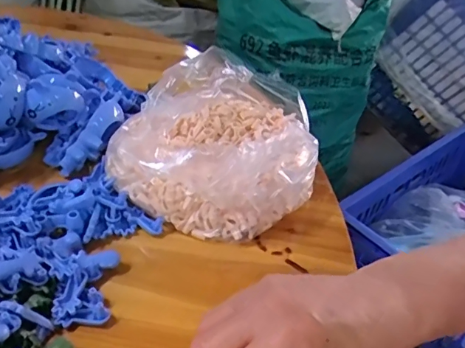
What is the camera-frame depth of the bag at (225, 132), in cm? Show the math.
Edges: (149, 90), (296, 209)
Actual span across the line of sight: about 19.0 cm
Span in the image = sqrt((296 - 149)^2 + (209 - 90)^2) = 189 px
Focal length: about 470 px
Depth = focal length * actual span / span in the image = 470 * 19.0 / 189 = 47.2 cm
